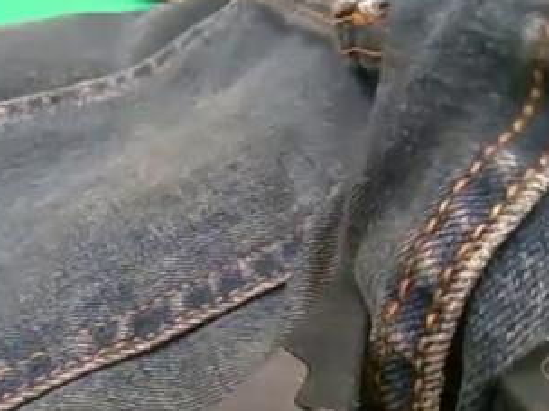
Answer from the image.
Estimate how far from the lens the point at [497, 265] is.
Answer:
Roughly 2.9 in.
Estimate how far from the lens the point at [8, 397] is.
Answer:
Roughly 5.4 in.
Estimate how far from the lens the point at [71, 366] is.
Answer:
Roughly 5.4 in.
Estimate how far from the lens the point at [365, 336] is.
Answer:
Roughly 3.1 in.
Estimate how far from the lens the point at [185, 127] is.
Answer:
Roughly 6.6 in.
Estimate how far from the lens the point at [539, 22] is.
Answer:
Roughly 3.1 in.
